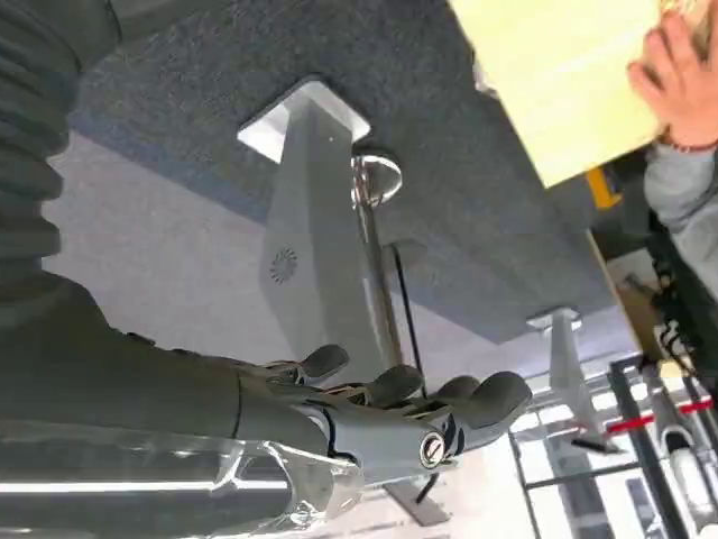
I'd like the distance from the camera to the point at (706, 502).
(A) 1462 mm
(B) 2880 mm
(A) 1462 mm
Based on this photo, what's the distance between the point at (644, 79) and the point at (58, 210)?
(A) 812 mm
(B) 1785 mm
(B) 1785 mm
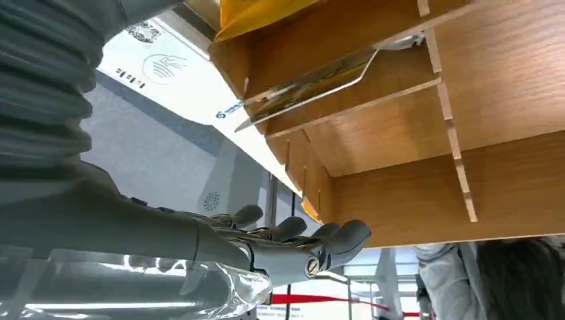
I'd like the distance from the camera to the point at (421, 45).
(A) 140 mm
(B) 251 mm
(A) 140 mm
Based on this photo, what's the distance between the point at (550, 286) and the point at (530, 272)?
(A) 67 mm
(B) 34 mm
(B) 34 mm
